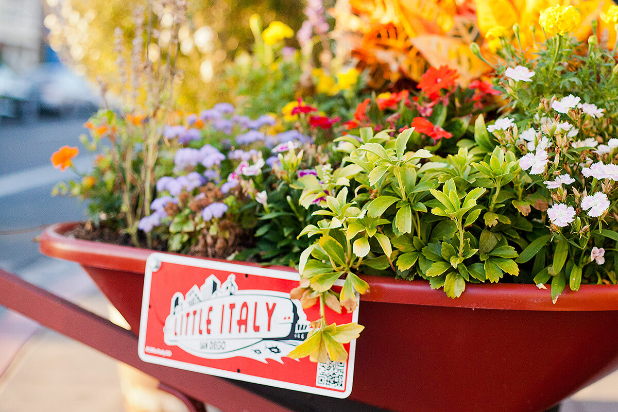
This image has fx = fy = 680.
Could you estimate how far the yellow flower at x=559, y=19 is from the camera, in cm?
97 centimetres.
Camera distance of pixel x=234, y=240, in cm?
123 centimetres.
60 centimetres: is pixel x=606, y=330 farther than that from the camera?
Yes.
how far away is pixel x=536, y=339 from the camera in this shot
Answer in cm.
93 centimetres.
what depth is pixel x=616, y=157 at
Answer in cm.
95 centimetres.
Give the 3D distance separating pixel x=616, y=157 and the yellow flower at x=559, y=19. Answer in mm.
211 millimetres.
